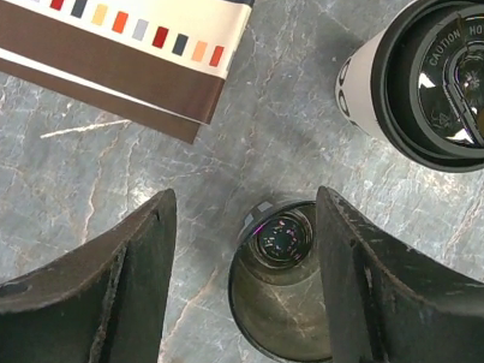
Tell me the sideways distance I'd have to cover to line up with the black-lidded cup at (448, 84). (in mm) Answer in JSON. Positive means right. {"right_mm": 92}
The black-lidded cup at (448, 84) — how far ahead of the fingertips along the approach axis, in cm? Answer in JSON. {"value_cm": 7.4}
